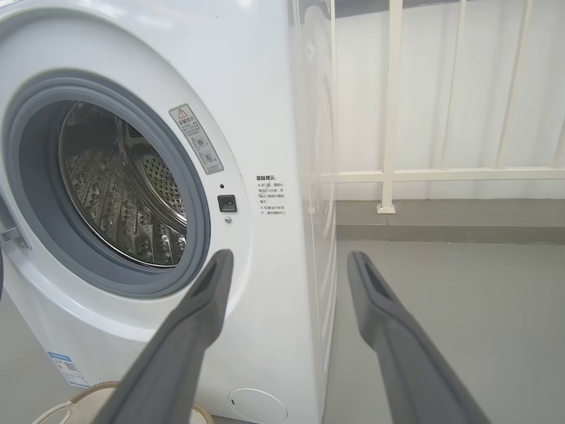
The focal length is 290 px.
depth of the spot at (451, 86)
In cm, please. 105.7 cm
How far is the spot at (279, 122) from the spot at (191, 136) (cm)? 11.3 cm
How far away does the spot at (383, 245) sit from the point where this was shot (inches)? 45.5 in
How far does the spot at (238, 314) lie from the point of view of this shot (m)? 0.410 m
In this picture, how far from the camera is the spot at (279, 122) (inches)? 11.6 in
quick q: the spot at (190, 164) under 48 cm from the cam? yes
